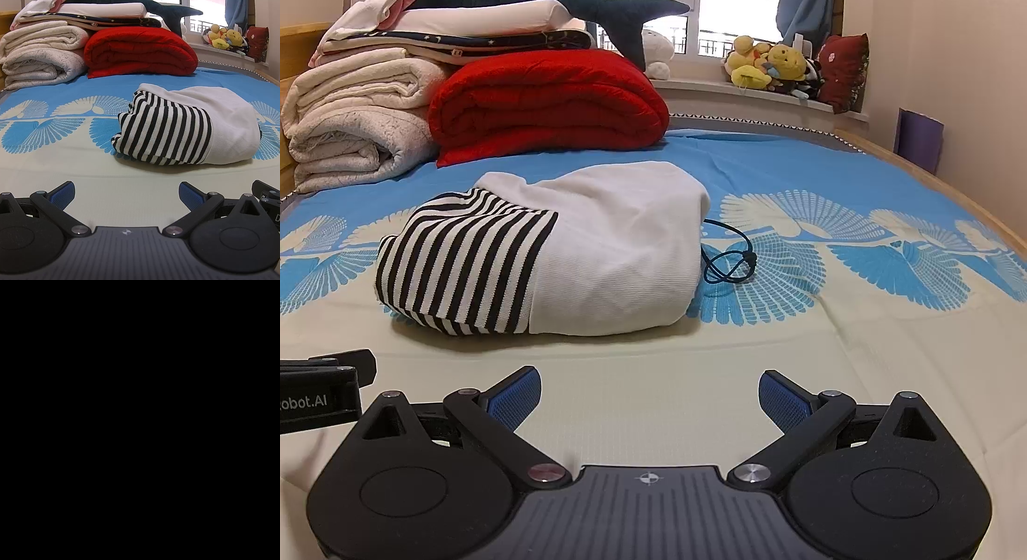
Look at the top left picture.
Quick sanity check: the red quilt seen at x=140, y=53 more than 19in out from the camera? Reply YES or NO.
YES.
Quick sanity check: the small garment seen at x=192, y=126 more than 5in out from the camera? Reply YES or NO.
YES.
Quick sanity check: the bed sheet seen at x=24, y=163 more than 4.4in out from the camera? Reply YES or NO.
YES.
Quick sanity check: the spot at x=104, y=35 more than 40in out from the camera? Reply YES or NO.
NO.
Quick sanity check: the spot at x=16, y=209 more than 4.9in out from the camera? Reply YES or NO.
NO.
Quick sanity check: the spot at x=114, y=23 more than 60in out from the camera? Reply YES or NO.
NO.
